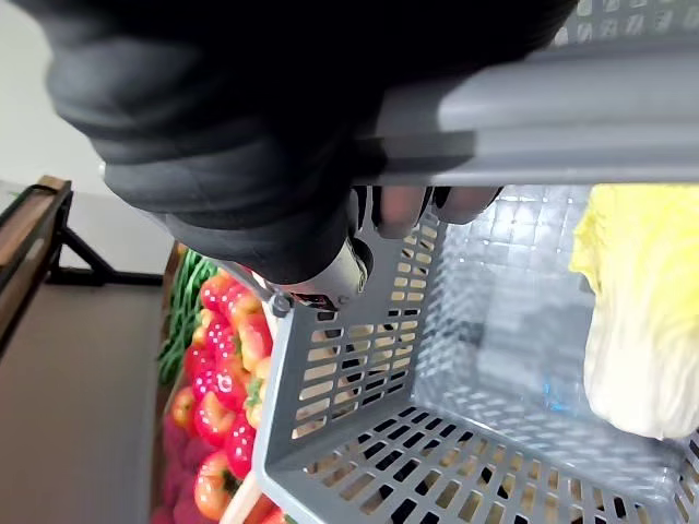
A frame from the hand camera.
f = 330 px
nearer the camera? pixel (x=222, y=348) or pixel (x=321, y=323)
Measured from the camera, the closer of pixel (x=222, y=348) and pixel (x=321, y=323) is pixel (x=321, y=323).

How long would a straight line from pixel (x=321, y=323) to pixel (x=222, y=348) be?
distance from pixel (x=321, y=323) to pixel (x=222, y=348) is roughly 14.0 in

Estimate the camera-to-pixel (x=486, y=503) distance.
Along the camera's viewing axis, pixel (x=486, y=503) is 8.6 in out.

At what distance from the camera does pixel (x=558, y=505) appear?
Relative to the camera, pixel (x=558, y=505) sits at a depth of 8.6 in.

